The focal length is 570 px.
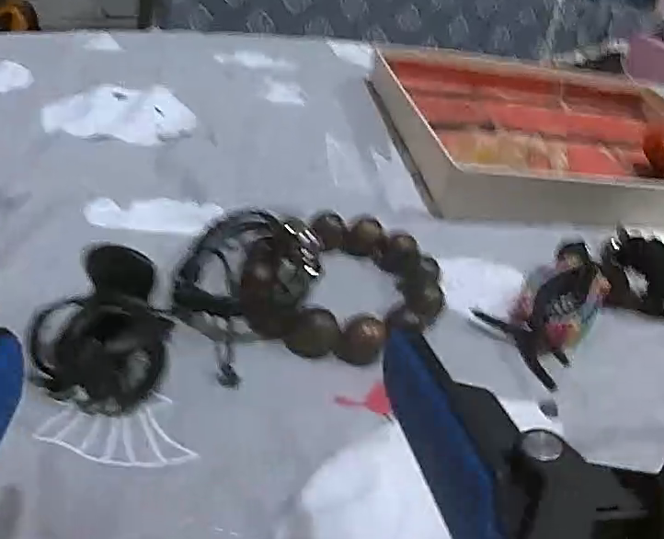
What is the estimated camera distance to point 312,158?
1.191 ft

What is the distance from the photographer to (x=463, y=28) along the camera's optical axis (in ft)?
5.35

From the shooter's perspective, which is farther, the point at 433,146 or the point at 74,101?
the point at 74,101

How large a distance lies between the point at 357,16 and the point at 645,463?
156.1 cm

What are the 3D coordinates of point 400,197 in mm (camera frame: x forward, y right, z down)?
(342, 42, -43)

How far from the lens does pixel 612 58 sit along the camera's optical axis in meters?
1.81

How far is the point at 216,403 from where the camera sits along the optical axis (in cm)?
19.7

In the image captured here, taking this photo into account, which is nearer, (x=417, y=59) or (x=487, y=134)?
(x=487, y=134)

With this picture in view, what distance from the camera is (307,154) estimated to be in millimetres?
368

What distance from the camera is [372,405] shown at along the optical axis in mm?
210

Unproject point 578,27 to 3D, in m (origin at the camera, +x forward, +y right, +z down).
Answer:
(1.725, 0.905, -0.782)

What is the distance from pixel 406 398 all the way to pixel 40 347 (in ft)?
0.48

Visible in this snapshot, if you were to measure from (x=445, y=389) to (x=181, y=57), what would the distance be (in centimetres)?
47.7

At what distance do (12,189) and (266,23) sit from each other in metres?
1.37

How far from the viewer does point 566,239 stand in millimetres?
328

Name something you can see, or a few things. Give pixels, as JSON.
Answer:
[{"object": "bead bracelet", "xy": [337, 296]}]

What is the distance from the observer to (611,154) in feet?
1.47
